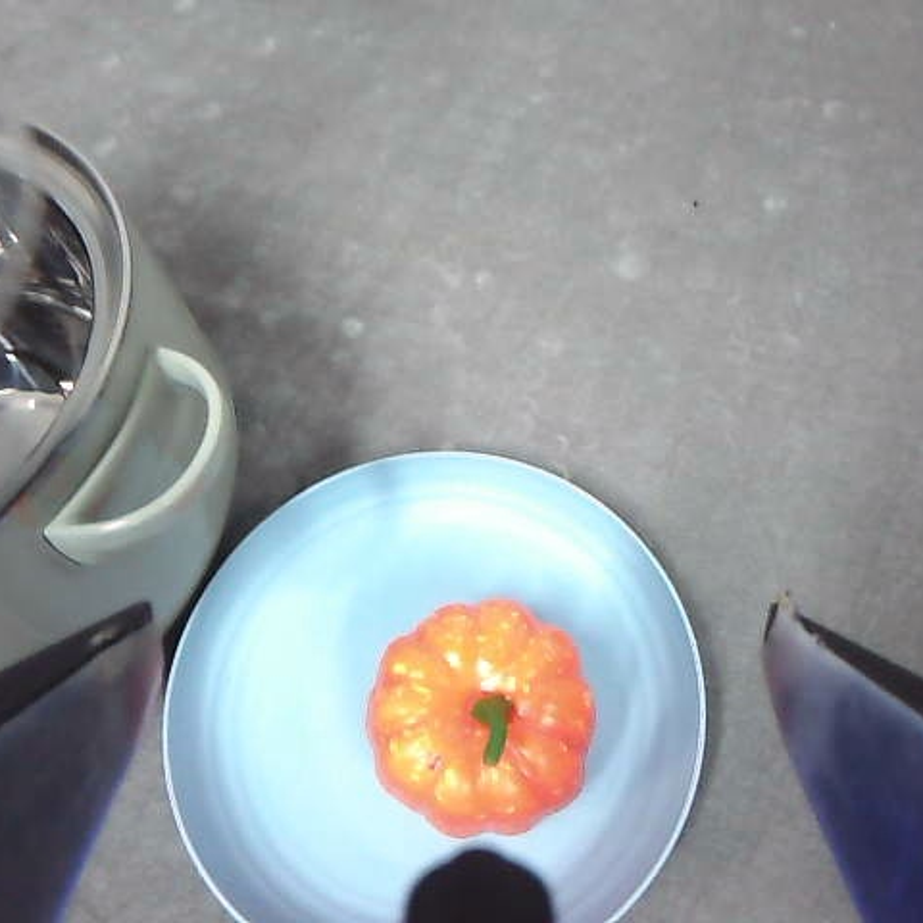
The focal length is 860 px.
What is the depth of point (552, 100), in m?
0.510
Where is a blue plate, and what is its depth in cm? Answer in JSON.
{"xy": [293, 831], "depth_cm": 31.9}
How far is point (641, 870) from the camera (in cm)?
29.4
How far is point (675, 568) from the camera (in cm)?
36.4
